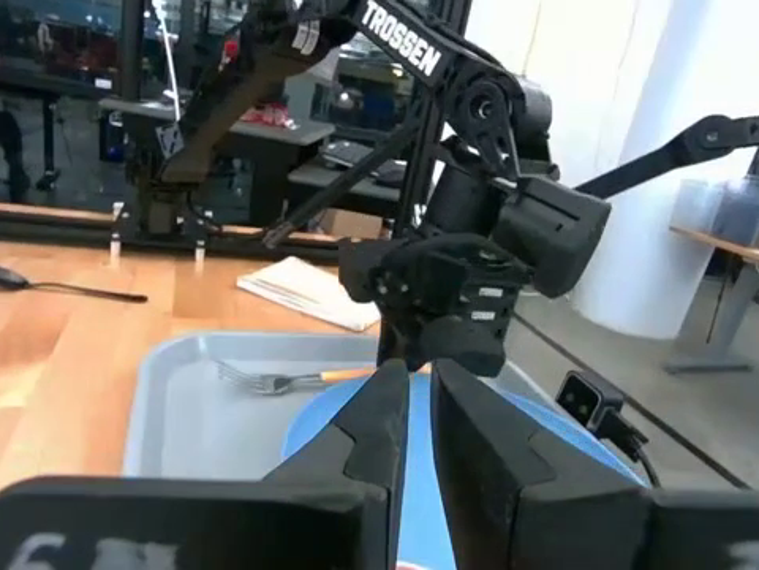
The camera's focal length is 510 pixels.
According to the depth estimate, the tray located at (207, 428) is 39.9 cm from the camera.
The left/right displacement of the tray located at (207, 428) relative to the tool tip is 13.7 cm to the left.
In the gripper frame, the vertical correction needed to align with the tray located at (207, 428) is 18.2 cm down.
